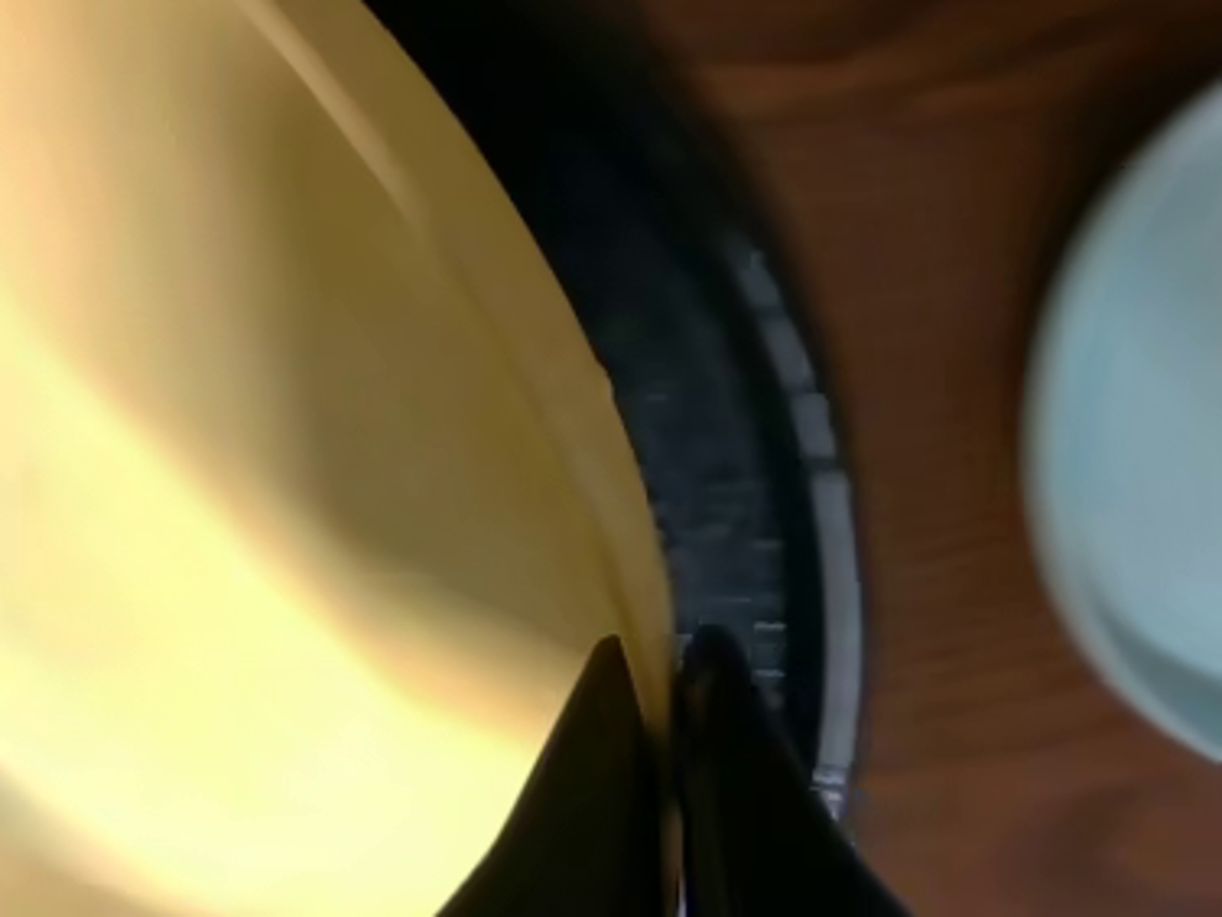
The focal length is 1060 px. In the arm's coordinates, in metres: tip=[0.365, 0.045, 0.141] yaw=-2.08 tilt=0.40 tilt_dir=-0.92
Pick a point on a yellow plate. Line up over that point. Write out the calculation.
Yellow plate: pixel (30, 401)
Where the gripper would land: (532, 442)
Error right in the picture: about -0.070 m
Error up in the picture: about 0.023 m
Picture right, in the arm's axes = (cos(yaw), sin(yaw)) = (cos(-2.08), sin(-2.08)) = (-0.487, -0.873)
Picture up, in the arm's axes = (-sin(yaw), cos(yaw)) = (0.873, -0.487)
Move = error right * picture right + error up * picture up = -0.070 * (-0.487, -0.873) + 0.023 * (0.873, -0.487) = (0.054, 0.050) m
Goal = tip + move = (0.365, 0.045) + (0.054, 0.050) = (0.419, 0.095) m
Length of the move = sqrt(0.054^2 + 0.050^2) = 0.074 m
Lined up before the move (within 0.02 m)? 0.074 >= 0.02, so no
